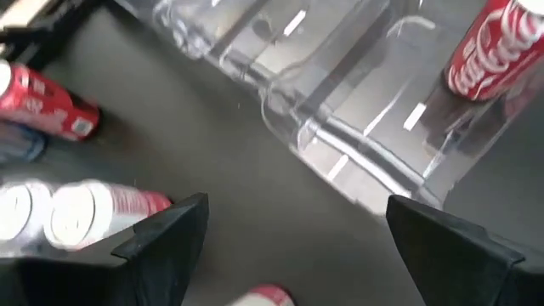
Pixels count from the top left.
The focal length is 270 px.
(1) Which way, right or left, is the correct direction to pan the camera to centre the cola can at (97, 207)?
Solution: left
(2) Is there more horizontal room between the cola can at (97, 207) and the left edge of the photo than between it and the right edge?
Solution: no
